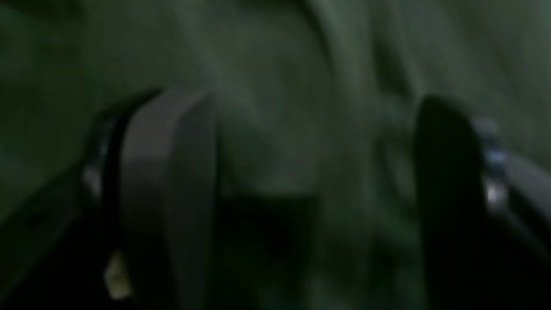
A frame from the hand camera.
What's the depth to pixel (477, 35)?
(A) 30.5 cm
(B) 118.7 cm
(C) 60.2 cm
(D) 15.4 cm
D
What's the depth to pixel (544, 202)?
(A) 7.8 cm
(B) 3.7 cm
A
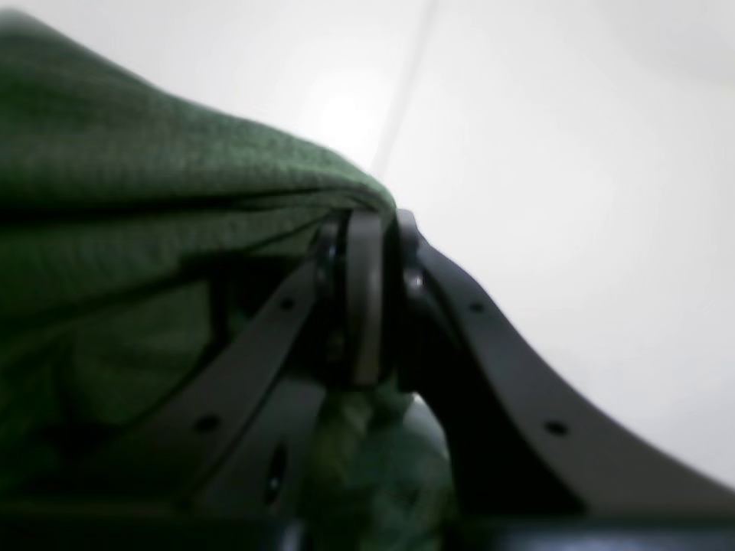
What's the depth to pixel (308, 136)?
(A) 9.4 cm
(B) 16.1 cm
B
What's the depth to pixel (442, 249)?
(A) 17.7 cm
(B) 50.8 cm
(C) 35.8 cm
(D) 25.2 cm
A
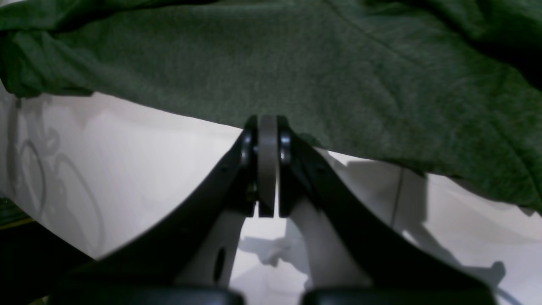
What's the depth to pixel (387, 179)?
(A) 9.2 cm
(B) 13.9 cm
B
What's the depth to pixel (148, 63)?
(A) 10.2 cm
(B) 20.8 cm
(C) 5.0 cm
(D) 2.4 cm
B
